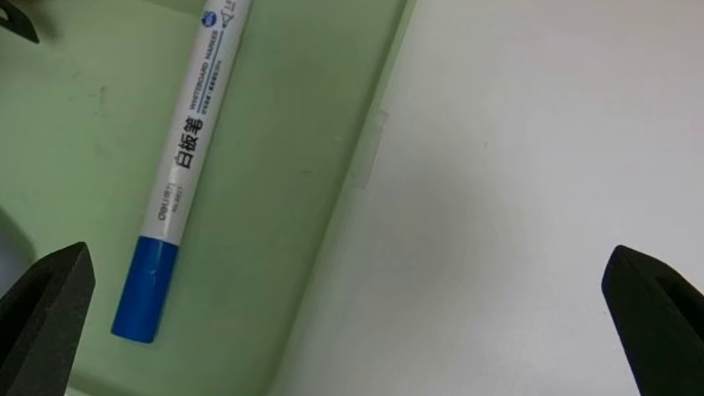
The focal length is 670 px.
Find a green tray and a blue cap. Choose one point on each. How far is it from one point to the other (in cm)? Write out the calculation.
Green tray: pixel (47, 111), depth: about 27.1 cm
Blue cap: pixel (139, 315), depth: about 24.7 cm
Difference across the image: about 9.3 cm
Depth difference = 27.1 - 24.7 = 2.4 cm
Distance = sqrt(difference across the image^2 + depth difference^2) = sqrt(9.3^2 + 2.4^2) = 9.6 cm
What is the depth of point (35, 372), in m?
0.091
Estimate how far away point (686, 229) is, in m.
0.238
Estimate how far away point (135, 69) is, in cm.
26.8
